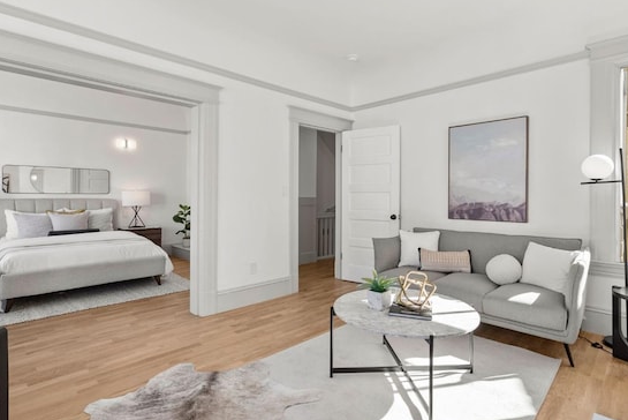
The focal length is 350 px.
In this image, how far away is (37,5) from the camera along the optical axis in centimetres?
262

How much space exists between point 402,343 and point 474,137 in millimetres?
2379

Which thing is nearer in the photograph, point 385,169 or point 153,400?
point 153,400

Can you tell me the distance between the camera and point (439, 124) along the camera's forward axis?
4.18m

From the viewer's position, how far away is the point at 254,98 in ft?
13.2

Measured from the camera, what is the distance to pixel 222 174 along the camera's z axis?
12.3 ft

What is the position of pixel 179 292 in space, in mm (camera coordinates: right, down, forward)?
(-1718, 1047, 4602)

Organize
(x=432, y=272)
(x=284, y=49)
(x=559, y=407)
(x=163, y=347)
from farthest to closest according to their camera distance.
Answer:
(x=284, y=49), (x=432, y=272), (x=163, y=347), (x=559, y=407)

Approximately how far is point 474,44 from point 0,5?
13.9ft

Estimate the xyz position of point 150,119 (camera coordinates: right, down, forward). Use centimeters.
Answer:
(-321, -179, 697)

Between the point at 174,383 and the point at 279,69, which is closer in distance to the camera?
the point at 174,383

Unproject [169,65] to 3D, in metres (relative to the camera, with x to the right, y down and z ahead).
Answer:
(-1.37, -1.39, 3.36)

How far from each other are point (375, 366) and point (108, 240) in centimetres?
402

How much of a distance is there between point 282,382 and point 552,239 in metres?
2.69

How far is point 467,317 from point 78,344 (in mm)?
3060

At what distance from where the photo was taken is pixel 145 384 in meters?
2.35

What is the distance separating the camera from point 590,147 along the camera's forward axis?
3041 mm

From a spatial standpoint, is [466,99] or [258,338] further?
[466,99]

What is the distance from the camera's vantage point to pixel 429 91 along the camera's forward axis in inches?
167

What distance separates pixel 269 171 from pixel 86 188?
4.15 m

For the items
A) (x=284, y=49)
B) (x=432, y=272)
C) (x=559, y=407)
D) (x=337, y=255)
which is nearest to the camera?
(x=559, y=407)

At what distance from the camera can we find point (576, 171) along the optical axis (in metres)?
3.17

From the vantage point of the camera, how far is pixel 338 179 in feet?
17.0
